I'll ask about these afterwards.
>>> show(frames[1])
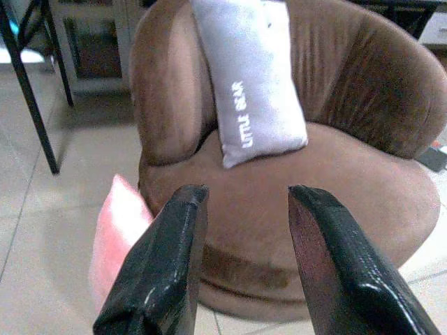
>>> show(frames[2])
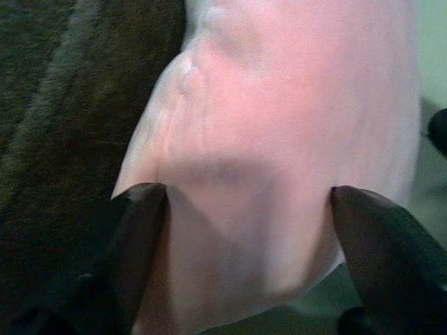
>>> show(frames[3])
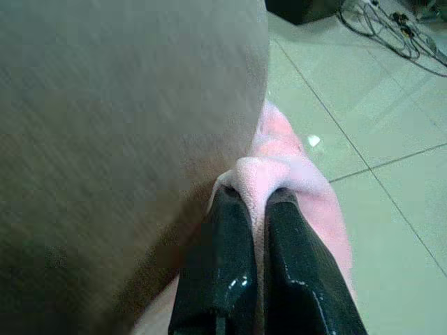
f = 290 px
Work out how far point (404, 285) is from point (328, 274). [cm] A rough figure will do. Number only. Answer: 68
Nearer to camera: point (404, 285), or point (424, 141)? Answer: point (404, 285)
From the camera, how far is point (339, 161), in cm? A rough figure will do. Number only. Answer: 76
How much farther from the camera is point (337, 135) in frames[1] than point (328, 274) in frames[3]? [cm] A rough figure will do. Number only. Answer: 82
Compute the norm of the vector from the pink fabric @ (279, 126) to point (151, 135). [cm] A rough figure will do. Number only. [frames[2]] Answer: 5
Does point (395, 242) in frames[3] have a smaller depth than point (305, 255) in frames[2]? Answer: No
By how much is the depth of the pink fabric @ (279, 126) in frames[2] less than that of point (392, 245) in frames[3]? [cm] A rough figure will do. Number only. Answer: 57
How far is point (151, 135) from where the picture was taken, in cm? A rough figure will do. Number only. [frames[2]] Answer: 11
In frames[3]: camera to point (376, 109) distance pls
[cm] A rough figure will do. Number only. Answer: 94
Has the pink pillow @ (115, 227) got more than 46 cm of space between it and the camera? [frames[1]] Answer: Yes
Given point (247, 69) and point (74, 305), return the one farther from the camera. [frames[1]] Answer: point (74, 305)
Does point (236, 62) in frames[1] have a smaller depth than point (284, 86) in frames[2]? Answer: No
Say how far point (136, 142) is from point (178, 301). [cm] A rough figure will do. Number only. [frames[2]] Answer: 6
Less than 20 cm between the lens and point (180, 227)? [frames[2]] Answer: Yes
